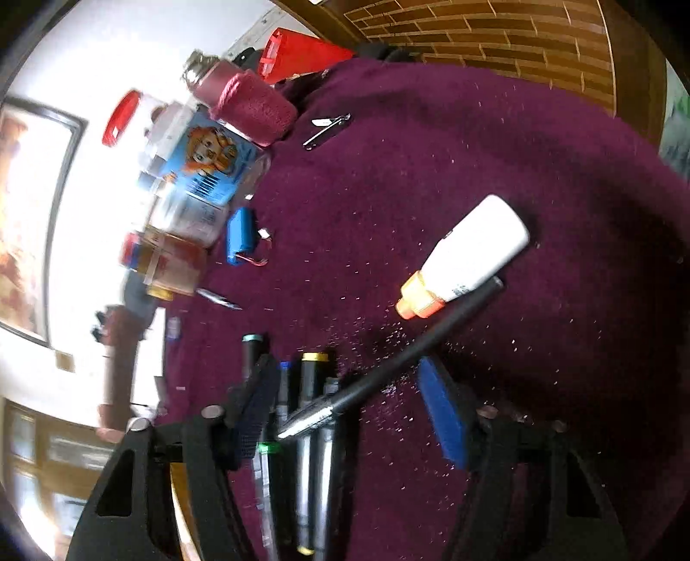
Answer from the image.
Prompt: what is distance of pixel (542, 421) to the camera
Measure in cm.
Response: 7.9 cm

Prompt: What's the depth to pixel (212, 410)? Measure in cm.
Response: 7.3 cm

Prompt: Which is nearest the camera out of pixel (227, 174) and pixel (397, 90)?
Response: Pixel (397, 90)

